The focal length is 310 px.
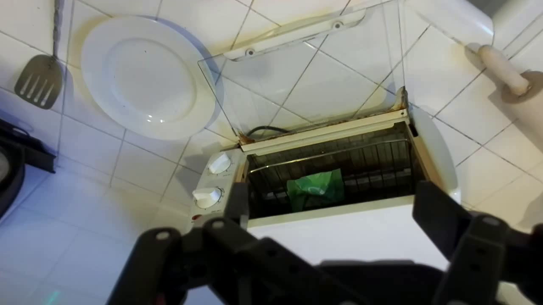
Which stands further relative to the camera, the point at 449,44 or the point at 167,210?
the point at 167,210

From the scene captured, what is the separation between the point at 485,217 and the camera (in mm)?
118

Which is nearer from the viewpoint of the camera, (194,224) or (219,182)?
(194,224)

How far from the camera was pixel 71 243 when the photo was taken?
57.2cm

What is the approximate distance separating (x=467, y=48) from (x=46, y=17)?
1.998ft

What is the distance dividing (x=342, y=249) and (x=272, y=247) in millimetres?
355

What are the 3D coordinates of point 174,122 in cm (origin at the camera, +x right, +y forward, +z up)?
(-17.1, 53.8, 5.5)

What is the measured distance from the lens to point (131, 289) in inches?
3.32

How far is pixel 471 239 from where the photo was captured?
0.098m

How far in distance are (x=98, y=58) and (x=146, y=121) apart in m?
0.121

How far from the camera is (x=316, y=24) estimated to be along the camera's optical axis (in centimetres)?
39.7

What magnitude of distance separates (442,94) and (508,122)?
0.418ft

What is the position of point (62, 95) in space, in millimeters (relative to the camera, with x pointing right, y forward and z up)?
(-366, 541, 103)

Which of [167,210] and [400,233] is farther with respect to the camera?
[167,210]

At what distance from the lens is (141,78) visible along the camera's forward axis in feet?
1.628

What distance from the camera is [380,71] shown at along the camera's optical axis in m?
0.467

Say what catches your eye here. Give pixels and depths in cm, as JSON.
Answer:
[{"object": "light handle", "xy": [293, 36], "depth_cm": 40.8}, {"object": "green packet", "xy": [316, 189], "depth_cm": 49.9}]

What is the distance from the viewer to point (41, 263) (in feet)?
1.748
